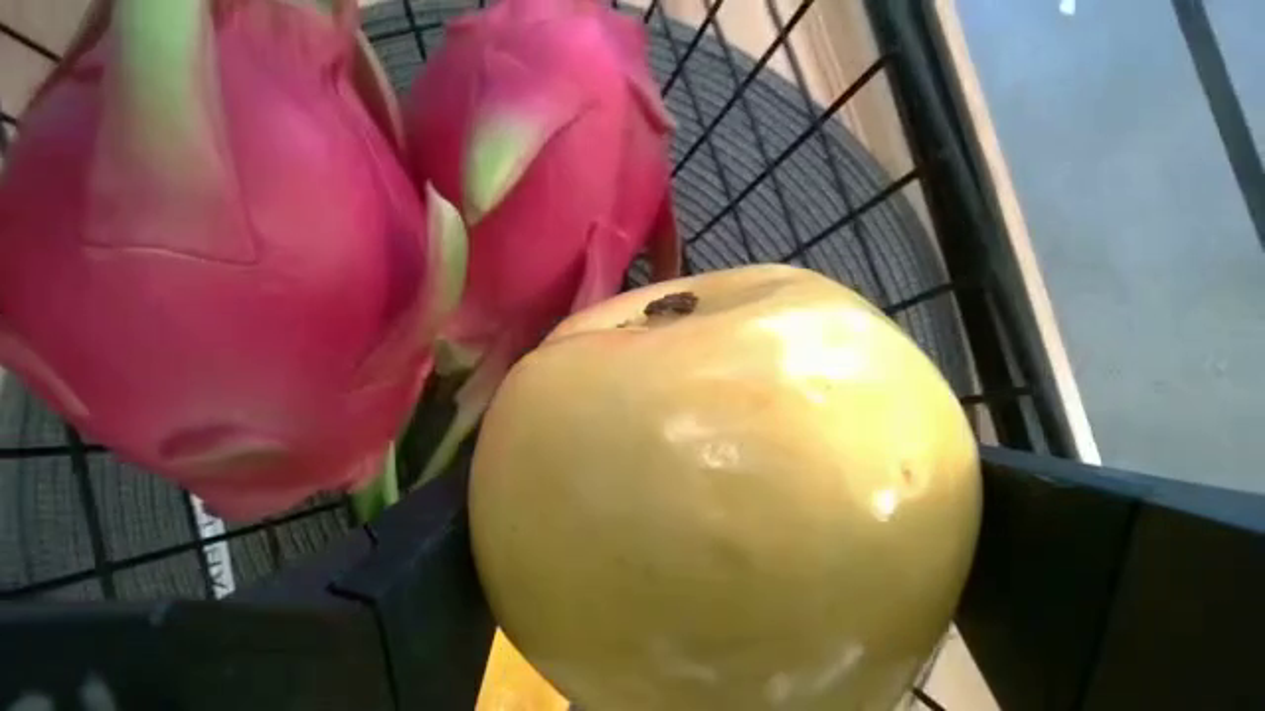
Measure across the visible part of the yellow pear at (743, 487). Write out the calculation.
True size ≈ 6.1 cm
Endpoints: (469, 487), (981, 487)
Apparent size = 981 − 469 = 512 px
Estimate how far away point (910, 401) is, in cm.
7.3
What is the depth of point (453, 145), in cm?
16.7
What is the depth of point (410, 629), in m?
0.064
